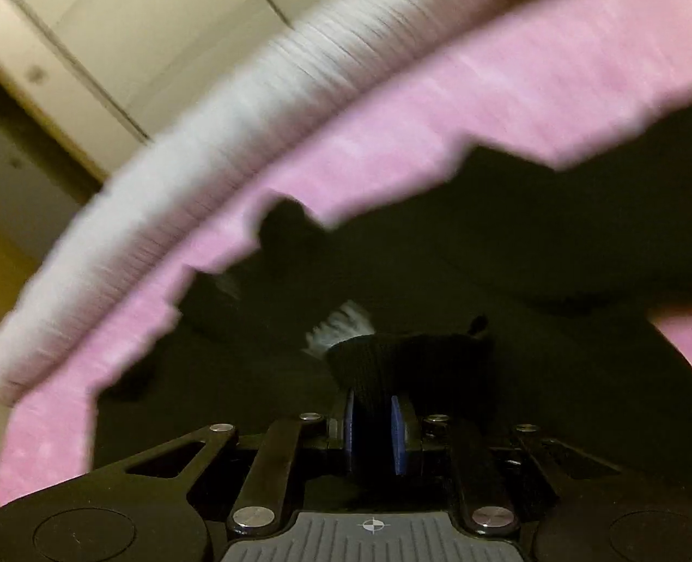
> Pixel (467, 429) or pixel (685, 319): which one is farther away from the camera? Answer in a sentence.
In this photo, of pixel (467, 429) and pixel (685, 319), the more distant one is pixel (685, 319).
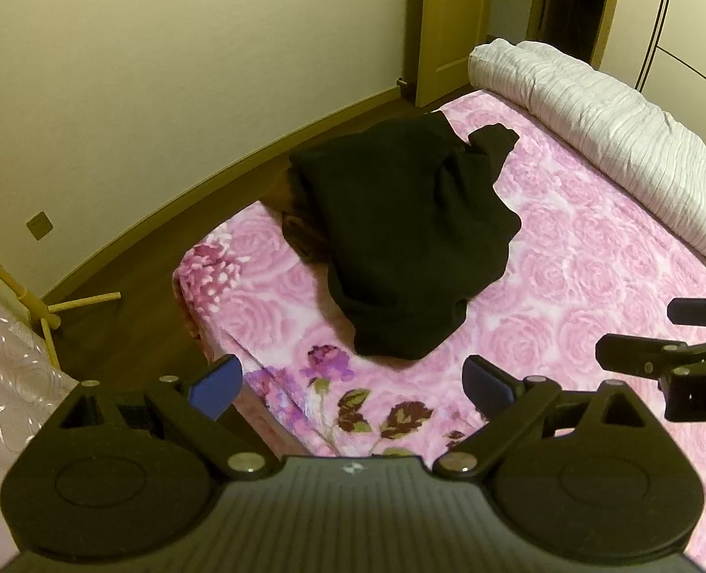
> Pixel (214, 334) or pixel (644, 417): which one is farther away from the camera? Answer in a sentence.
In this photo, of pixel (214, 334) and pixel (644, 417), the more distant one is pixel (214, 334).
